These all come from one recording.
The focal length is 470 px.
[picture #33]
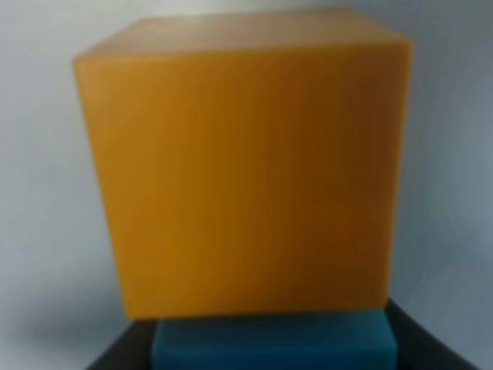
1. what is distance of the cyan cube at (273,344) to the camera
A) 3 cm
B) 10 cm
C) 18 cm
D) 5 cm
B)
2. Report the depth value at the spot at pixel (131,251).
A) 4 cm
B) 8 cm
B)
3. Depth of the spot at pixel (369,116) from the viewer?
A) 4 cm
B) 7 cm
B)
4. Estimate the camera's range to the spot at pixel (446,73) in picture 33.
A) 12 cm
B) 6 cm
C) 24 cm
A)
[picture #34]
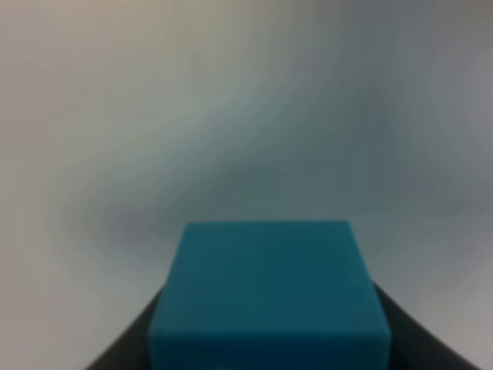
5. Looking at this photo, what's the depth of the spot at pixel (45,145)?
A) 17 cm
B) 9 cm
A)
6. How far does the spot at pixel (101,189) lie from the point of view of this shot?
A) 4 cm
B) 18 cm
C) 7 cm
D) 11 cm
B)
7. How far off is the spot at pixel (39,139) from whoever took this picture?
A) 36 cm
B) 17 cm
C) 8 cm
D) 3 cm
B)
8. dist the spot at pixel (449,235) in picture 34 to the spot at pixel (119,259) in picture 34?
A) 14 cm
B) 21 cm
A)
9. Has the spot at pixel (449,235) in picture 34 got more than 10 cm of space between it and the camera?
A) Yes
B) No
A)
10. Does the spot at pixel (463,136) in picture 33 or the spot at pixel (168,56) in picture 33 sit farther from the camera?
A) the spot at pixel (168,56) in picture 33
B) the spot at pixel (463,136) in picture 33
B)
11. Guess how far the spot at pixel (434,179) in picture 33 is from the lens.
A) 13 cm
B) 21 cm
A)
